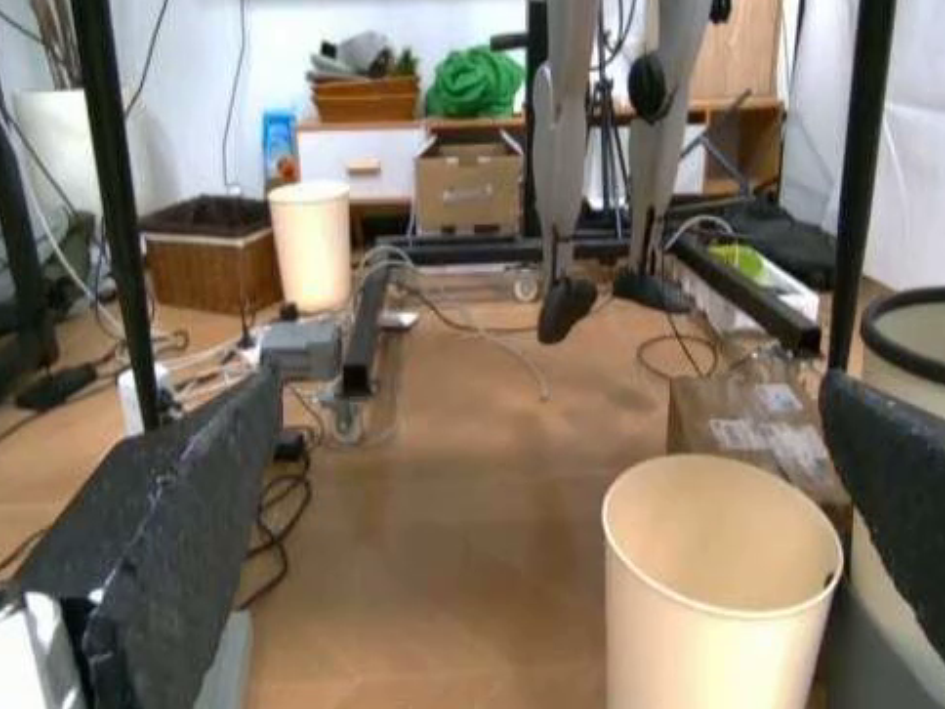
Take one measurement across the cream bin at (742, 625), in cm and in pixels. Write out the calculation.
True span: about 19.8 cm
Edge pixels: (606, 628), (824, 624)
Span in pixels = sqrt((824 - 606)^2 + (628 - 624)^2) = 218 px
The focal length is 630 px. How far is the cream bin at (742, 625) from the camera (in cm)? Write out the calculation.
Distance from the camera = focal length * true span / span in pixels = 630 * 19.8 / 218 = 57.2 cm
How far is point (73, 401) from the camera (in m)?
1.507
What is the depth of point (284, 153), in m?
2.355
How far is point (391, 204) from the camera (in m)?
2.306
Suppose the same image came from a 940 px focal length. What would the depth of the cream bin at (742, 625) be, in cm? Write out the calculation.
Distance from the camera = focal length * true span / span in pixels = 940 * 19.8 / 218 = 85.4 cm
